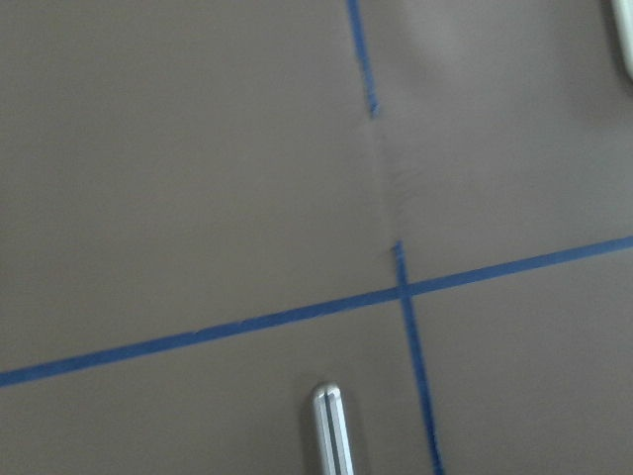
<question>As seen in the photo, which lies farther from the camera: the spot at (528, 44) or the spot at (327, 342)?
A. the spot at (327, 342) B. the spot at (528, 44)</question>
<answer>B. the spot at (528, 44)</answer>
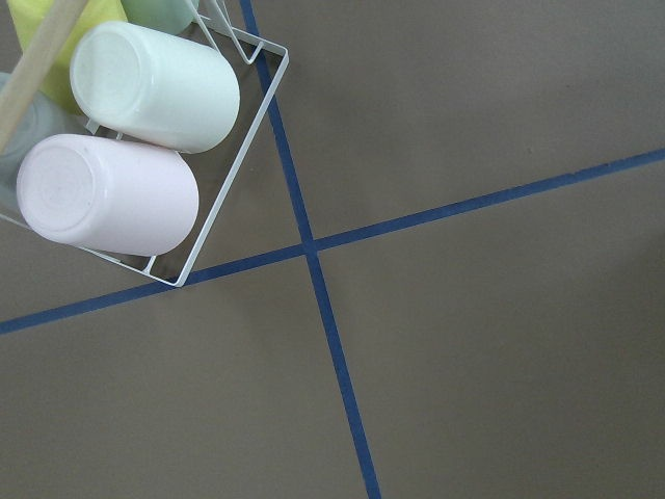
<question>As seen in the photo, which lies farther from the camera: the spot at (52, 215) or the spot at (457, 194)?
A. the spot at (52, 215) B. the spot at (457, 194)</question>
<answer>B. the spot at (457, 194)</answer>
